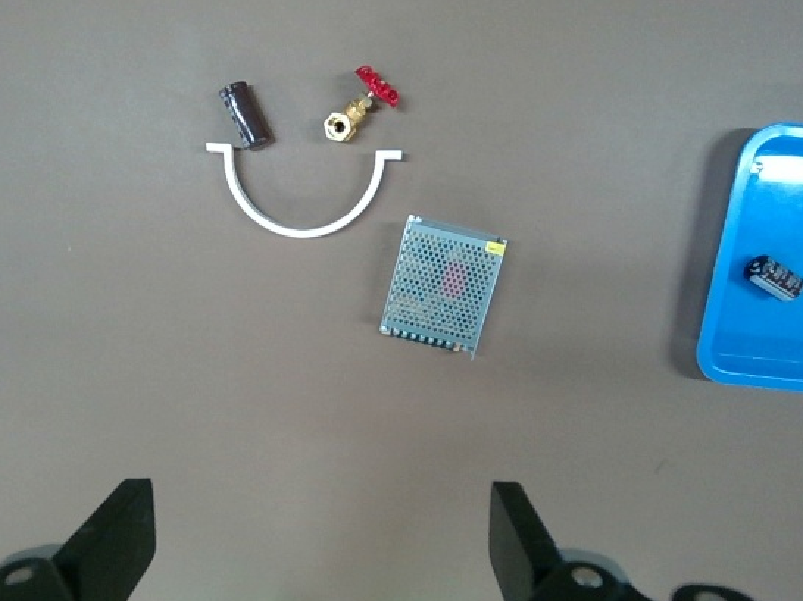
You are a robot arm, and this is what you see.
**Relative to the gripper, is the perforated metal box near (446, 272) on the left? Return a boolean.**
false

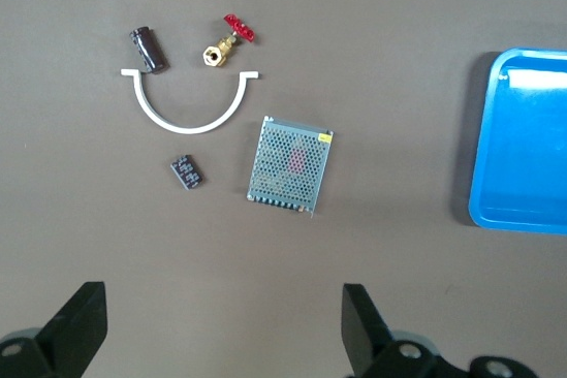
**Relative to the gripper, is the perforated metal box near (292, 150) on the left? Return a boolean.**
false

